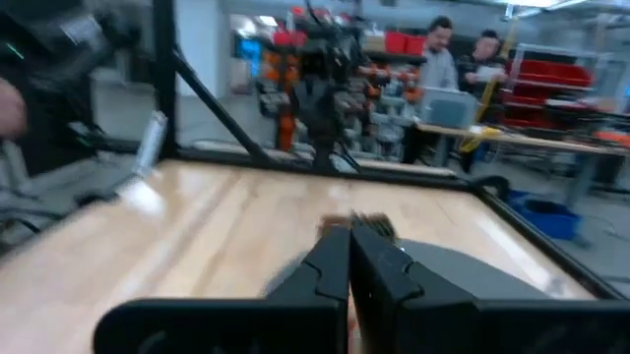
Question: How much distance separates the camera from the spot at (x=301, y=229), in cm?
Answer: 50.1

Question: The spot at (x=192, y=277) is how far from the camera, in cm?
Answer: 36.6

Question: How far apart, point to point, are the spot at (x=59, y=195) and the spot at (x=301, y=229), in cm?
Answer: 237.7

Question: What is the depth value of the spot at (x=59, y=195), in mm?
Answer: 2147

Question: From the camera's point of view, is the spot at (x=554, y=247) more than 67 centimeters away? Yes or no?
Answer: no

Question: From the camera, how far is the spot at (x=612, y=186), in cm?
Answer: 330.5

